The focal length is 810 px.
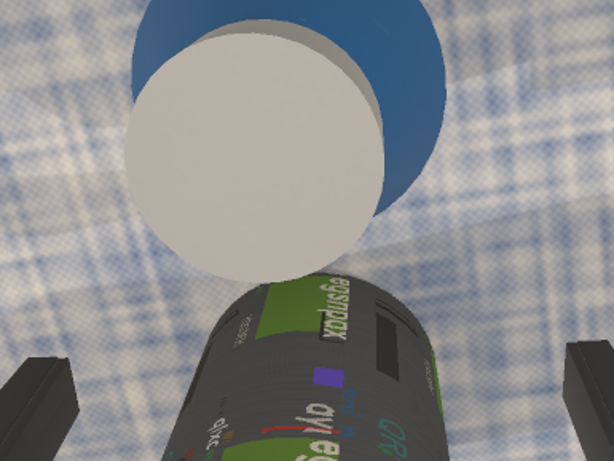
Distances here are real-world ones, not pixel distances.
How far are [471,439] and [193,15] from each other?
0.20m

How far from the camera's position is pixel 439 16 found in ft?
0.72

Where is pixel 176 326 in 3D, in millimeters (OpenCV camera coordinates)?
(-41, 30, 259)

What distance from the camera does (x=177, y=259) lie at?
250mm

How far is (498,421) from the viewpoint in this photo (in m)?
0.26

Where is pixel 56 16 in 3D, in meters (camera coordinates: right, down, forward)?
(-0.067, -0.058, 0.227)

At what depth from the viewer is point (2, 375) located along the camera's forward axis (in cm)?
27.0

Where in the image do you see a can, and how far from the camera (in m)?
(310, 413), 0.174 m

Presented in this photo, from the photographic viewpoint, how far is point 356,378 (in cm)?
19.0

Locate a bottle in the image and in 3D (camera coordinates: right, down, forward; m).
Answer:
(279, 106), at (-0.003, -0.014, 0.092)

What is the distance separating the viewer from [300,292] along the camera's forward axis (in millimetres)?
230

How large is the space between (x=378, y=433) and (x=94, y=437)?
0.445 feet

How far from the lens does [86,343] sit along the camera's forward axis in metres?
0.26

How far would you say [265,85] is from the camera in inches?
3.59
